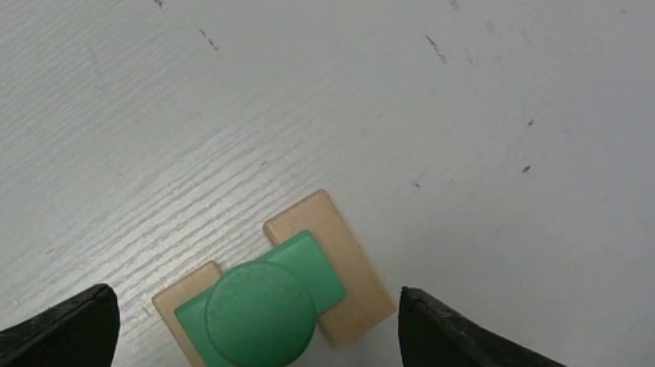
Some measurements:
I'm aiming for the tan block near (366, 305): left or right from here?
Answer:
Right.
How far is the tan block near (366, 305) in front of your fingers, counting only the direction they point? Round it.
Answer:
3 cm.
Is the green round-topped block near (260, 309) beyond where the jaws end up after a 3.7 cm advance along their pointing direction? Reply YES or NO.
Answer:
NO.
